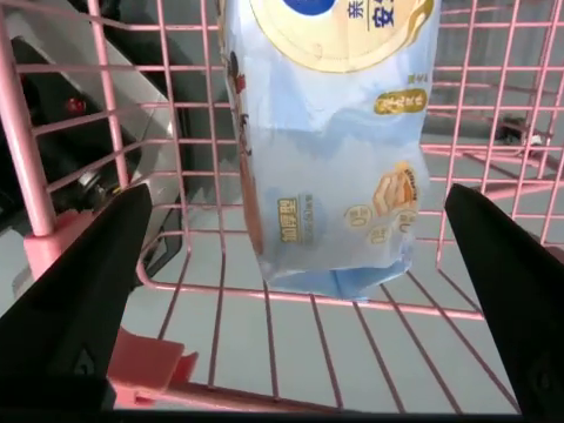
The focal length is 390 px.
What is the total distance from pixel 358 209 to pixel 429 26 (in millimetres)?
63

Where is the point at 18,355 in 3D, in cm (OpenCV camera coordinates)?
(-4.4, 2.4, 6.3)

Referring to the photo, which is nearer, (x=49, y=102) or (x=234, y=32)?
(x=234, y=32)

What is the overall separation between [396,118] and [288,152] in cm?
3.8

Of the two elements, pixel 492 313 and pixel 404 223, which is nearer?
pixel 492 313

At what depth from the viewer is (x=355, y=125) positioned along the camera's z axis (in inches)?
5.21

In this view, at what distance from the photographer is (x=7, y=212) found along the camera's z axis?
745mm

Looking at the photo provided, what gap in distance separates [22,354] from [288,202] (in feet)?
0.314

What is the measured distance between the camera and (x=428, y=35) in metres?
0.125

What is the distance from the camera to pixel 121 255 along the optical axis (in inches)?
3.96

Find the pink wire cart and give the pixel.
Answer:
(20,152)

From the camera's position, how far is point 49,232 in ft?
0.448

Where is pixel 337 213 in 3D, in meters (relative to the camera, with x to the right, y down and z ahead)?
(0.020, 0.001, 0.143)

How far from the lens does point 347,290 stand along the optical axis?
163 mm

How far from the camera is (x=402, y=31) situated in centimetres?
12.4

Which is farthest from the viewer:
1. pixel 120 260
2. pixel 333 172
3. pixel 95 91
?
pixel 95 91

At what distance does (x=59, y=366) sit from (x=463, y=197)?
0.119 metres

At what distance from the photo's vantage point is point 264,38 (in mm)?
126

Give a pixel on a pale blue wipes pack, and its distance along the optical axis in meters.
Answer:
(333, 153), 0.135 meters
